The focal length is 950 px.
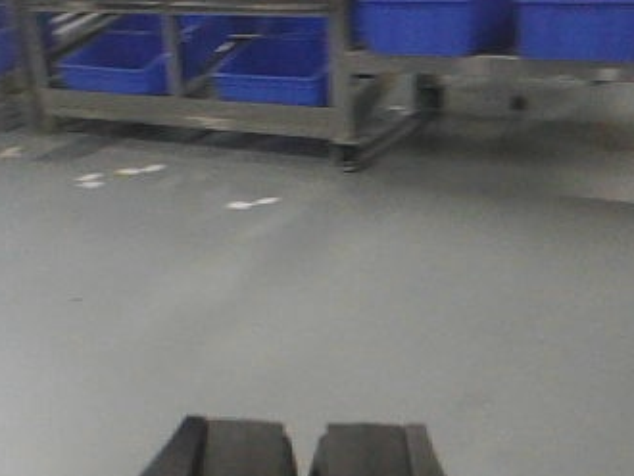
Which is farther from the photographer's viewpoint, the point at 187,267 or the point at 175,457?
the point at 187,267

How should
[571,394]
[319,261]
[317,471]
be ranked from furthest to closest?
[319,261] → [571,394] → [317,471]

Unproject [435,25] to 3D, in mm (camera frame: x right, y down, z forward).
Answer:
(311, -562, 2542)

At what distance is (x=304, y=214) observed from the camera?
2676mm

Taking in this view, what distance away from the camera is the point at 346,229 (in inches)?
101.22

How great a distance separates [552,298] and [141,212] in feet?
4.09

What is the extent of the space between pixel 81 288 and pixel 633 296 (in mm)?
1317

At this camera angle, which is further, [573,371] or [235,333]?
[235,333]

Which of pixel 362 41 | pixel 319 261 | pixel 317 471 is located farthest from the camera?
pixel 362 41

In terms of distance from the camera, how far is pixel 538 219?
251.9cm

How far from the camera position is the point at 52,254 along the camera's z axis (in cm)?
259.0

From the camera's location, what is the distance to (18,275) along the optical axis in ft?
8.17

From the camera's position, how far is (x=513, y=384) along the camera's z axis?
5.957 feet

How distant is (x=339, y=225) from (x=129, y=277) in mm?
589

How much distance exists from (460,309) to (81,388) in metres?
0.84

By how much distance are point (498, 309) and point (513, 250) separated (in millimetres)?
307

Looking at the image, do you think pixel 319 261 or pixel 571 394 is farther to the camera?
pixel 319 261

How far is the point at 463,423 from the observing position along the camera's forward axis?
1.72 m

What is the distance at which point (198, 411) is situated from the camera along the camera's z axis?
1.75 metres

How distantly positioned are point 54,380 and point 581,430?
3.524ft

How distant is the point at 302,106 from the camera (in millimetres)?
2939

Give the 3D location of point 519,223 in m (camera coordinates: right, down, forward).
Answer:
(0.532, -0.038, 2.523)

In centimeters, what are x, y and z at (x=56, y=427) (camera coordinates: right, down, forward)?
(-51.5, 37.5, 184.7)
